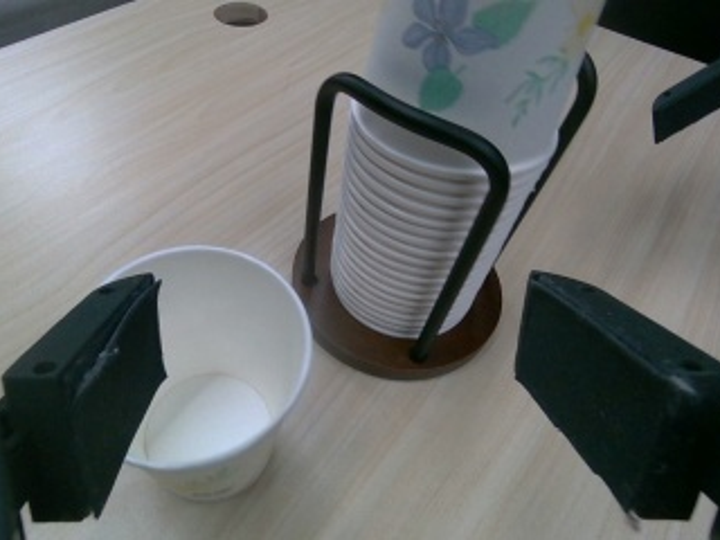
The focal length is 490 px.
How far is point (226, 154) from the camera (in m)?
0.322
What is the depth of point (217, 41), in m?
0.415
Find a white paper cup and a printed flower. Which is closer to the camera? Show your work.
White paper cup: at (235, 322), depth: about 19.6 cm
Printed flower: at (439, 32), depth: about 12.9 cm
Compare the depths: 12.9 < 19.6
Closer: printed flower
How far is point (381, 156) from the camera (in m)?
0.162
